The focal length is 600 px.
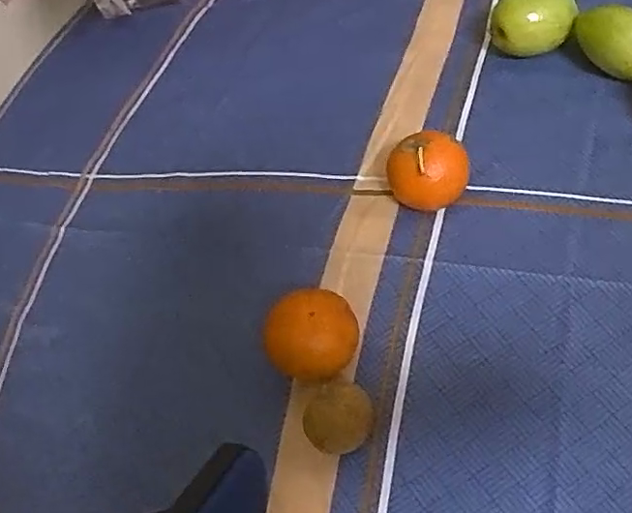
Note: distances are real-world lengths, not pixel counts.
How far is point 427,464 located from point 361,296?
7.8 centimetres

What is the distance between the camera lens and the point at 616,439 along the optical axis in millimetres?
180

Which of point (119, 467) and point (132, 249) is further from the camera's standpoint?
point (132, 249)

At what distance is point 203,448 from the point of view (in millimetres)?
239

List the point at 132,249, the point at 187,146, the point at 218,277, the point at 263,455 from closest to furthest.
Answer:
1. the point at 263,455
2. the point at 218,277
3. the point at 132,249
4. the point at 187,146

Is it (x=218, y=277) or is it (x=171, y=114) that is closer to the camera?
(x=218, y=277)

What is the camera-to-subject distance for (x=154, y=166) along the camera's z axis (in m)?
0.35

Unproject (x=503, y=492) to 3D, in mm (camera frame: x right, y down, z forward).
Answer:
(61, 82, 187)

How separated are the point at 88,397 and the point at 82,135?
21.1 cm

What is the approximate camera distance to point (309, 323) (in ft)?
0.72

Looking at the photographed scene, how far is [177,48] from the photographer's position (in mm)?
430

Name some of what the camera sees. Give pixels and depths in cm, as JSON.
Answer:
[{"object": "small brown fruit", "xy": [336, 414], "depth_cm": 20.4}]

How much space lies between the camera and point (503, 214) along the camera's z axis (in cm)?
24.7

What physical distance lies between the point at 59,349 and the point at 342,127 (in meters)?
0.19

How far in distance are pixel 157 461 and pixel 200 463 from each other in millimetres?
23

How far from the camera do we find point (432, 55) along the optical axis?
32.3cm

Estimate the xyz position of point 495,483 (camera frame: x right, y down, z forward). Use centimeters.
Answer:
(5.9, 7.9, 18.9)

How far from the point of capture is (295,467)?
0.22 m
